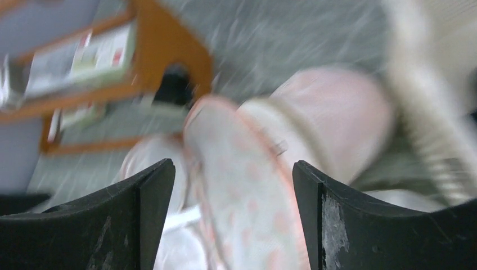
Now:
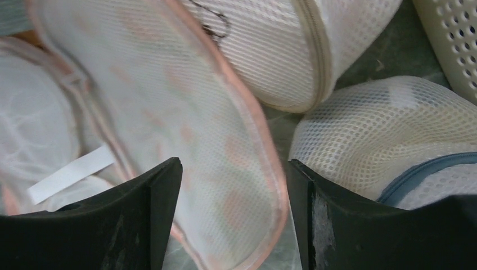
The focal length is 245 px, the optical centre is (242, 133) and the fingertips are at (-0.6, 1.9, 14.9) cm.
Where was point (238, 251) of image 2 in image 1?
out of view
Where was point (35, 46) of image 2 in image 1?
[179, 140]
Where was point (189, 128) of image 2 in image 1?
[254, 203]
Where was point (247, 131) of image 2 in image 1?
[289, 209]
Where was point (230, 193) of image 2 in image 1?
[274, 250]
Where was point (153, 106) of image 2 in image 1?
[235, 185]
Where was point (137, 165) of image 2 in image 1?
[215, 224]
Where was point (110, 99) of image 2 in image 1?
[210, 177]
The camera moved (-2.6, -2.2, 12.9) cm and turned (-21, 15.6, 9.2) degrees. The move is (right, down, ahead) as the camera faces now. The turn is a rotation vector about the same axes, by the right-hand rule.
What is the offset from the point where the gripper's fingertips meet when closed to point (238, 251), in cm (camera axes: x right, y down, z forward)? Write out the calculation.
Same point in image 1: out of view, so can't triangulate
Estimated depth: about 19.4 cm
Right of the camera = (x - centre x) * depth / focal length = (238 - 242) * 19.4 / 245 = -0.3 cm
Down from the camera = (y - centre y) * depth / focal length = (251 - 133) * 19.4 / 245 = 9.3 cm
From the fingertips = (right, down, depth) - fingertips = (-0.3, 9.3, 19.4) - (-0.6, 1.9, 14.9) = (0.3, 7.4, 4.5) cm
Between the fingers? no
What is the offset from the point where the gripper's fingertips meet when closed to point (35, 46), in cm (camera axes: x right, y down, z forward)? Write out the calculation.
Same point in image 1: (179, 140)
Lens distortion: small
With the camera's turn undone = (179, 140) rotated by (21, -15.6, -9.2) degrees = (88, 60)
Shift in x = 88 - 35 = 53 px
Pixels from centre = 88 - 242 = -154 px
Depth = (focal length * move right - pixels from centre * move ahead) / shift = (245 * (-2.6) - (-154) * 12.9) / 53 = (-637 - (-1986.6)) / 53 = 1349.6 / 53 = 25.5 cm
Right of the camera: about -21.9 cm
Down from the camera: about -9.2 cm
From the fingertips = (right, down, depth) - fingertips = (-21.9, -9.2, 25.5) - (-0.6, 1.9, 14.9) = (-21.3, -11.1, 10.6) cm
Between the fingers? no
